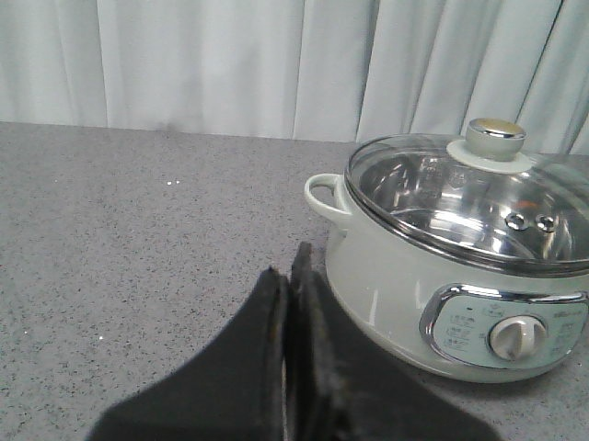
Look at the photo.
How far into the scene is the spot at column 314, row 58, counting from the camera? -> 72.7 cm, roughly.
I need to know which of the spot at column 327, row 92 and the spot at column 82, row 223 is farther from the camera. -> The spot at column 327, row 92 is the more distant one.
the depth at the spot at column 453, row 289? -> It's about 32.6 cm away.
